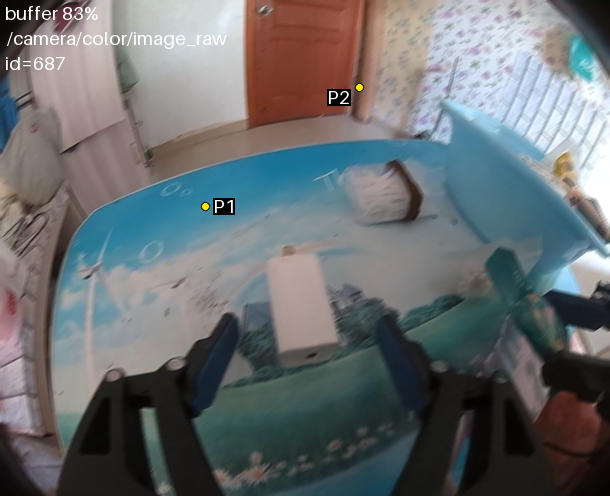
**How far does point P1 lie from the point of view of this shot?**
That's 0.181 m.

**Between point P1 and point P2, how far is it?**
I'd say 1.848 m.

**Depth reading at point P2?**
About 1.446 m.

